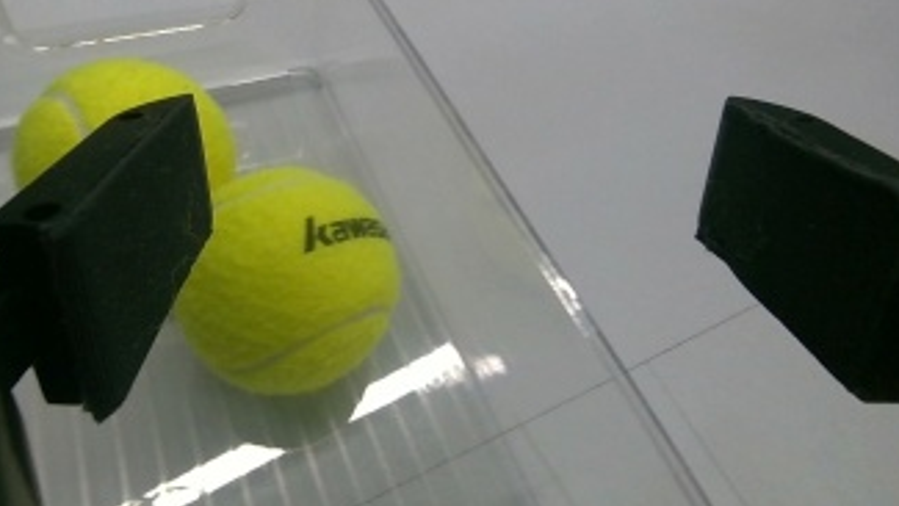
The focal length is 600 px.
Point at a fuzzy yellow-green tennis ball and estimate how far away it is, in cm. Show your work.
Pixel: (289, 294)
Edges: (255, 390), (330, 179)
Apparent size = sqrt((330 - 255)**2 + (390 - 179)**2) = 224 px
True size ~ 6.2 cm
Distance from the camera = focal length * true size / apparent size = 600 * 6.2 / 224 = 16.6 cm
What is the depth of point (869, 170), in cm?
7.1
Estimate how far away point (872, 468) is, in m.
0.217
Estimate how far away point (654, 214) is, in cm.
27.2
